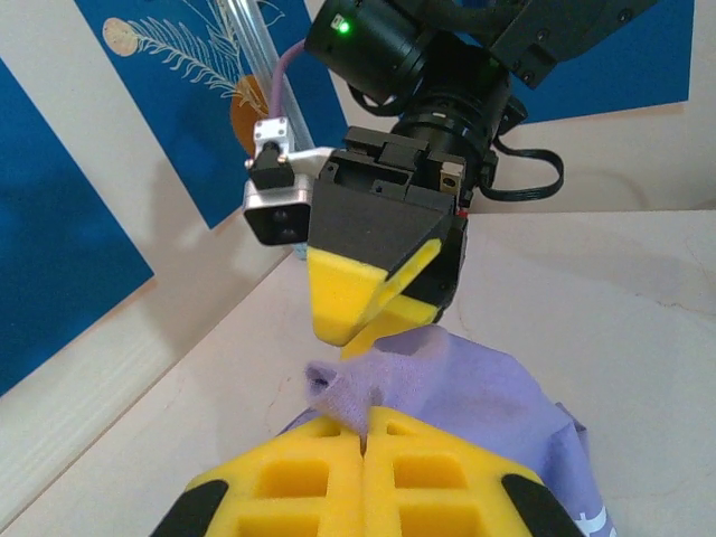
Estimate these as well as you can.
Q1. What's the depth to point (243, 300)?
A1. 0.777 m

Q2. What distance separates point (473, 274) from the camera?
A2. 0.619 m

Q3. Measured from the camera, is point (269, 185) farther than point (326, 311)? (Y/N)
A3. Y

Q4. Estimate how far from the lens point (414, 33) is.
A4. 0.235 m

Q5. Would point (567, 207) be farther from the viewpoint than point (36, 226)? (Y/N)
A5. Y

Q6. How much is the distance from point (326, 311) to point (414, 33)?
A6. 0.162 m

